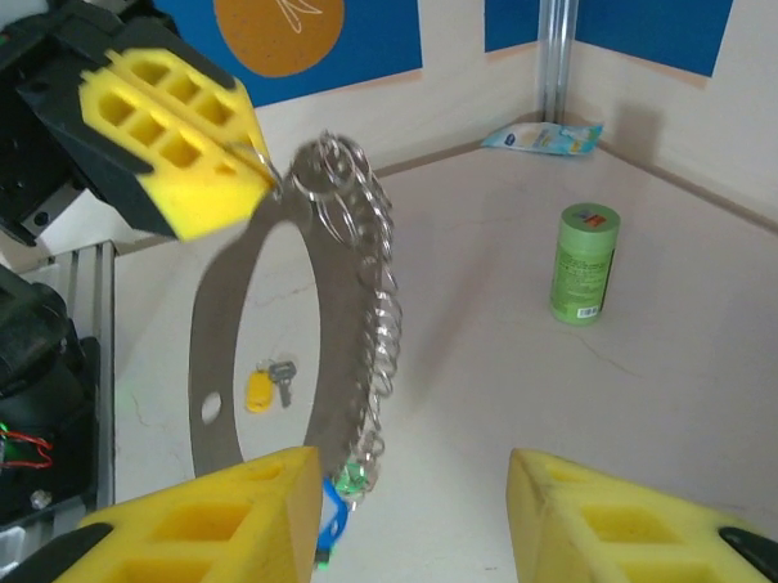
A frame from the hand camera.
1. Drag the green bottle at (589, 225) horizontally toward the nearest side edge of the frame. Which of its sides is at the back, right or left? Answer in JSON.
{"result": "left"}
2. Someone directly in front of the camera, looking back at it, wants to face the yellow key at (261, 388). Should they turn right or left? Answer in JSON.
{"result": "right"}
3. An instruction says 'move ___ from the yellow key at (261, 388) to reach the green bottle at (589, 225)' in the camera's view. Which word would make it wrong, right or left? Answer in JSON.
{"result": "left"}
